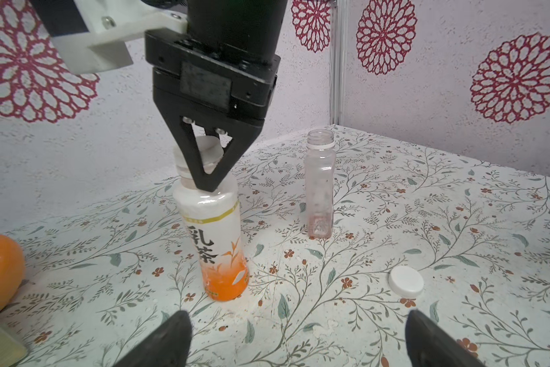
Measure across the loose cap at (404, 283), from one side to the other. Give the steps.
True span: about 3.8 cm
Edge pixels: (399, 295), (412, 268)
Apparent span = sqrt((412 - 399)^2 + (295 - 268)^2) = 30 px
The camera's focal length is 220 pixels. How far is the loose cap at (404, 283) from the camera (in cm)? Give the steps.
Distance = focal length * true span / apparent span = 220 * 3.8 / 30 = 27.9 cm
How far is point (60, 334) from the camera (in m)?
0.261
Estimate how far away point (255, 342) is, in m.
0.242
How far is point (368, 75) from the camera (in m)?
0.758
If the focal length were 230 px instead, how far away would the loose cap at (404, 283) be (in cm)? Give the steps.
Distance = focal length * true span / apparent span = 230 * 3.8 / 30 = 29.1 cm
